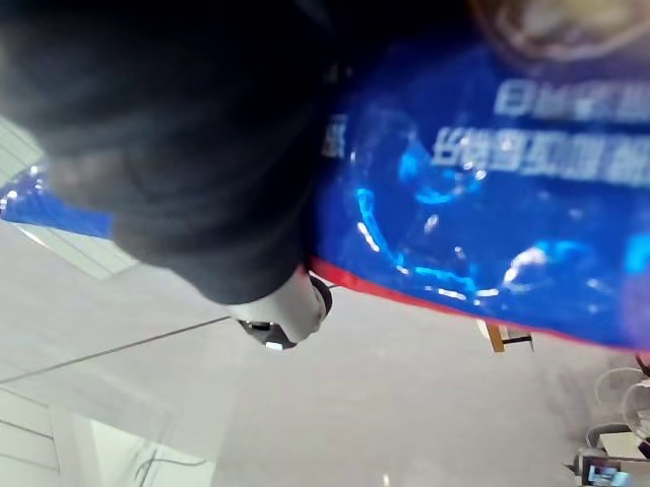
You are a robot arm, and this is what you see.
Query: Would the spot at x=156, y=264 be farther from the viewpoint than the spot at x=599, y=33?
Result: yes
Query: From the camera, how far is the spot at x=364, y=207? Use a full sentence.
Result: The scene depth at the spot at x=364, y=207 is 0.074 metres.
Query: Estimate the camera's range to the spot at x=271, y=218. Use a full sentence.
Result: In camera coordinates, the spot at x=271, y=218 has a depth of 0.071 metres.
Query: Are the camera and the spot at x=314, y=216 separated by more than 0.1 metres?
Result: no
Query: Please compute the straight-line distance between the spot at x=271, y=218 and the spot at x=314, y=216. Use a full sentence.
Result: The spot at x=271, y=218 and the spot at x=314, y=216 sit about 0.015 metres from each other.
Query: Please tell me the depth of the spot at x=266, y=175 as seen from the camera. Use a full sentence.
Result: The z-distance from the camera to the spot at x=266, y=175 is 0.064 metres.
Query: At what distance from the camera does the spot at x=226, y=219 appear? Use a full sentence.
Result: The image puts the spot at x=226, y=219 at a depth of 0.065 metres.
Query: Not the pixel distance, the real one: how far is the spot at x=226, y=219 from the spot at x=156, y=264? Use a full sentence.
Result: Measured in 3D, the distance from the spot at x=226, y=219 to the spot at x=156, y=264 is 0.024 metres.
